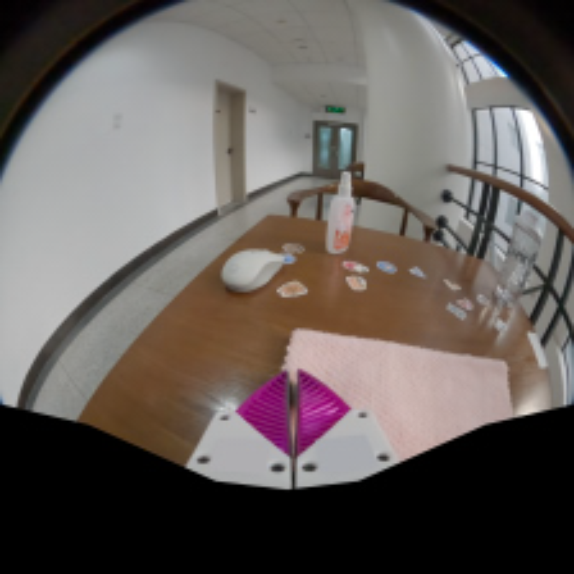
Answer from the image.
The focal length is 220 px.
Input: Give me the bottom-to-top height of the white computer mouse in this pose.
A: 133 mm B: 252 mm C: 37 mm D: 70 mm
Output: C: 37 mm
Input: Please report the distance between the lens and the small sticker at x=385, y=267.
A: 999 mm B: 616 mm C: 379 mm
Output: C: 379 mm
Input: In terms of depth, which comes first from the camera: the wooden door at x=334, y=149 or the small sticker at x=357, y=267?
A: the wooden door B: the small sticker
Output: B: the small sticker
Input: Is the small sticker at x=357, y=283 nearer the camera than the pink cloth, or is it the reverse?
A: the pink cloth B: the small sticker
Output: A: the pink cloth
